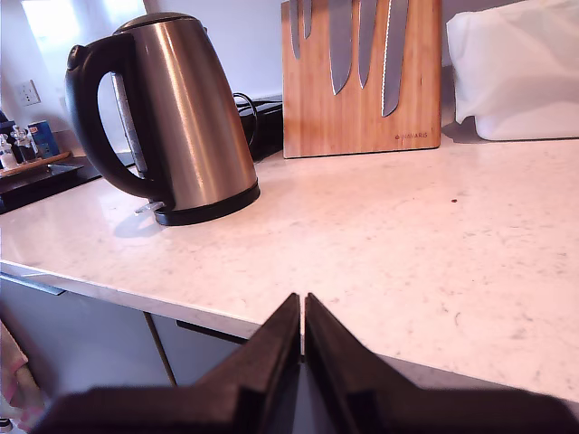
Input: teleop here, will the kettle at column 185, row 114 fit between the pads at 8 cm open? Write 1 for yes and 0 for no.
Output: 0
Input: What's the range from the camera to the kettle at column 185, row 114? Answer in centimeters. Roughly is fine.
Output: Roughly 48 cm from the viewpoint.
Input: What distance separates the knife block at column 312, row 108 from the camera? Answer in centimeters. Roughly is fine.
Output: Depth: 74 cm.
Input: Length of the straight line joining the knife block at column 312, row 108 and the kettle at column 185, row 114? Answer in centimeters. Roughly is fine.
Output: Around 31 cm, point to point.
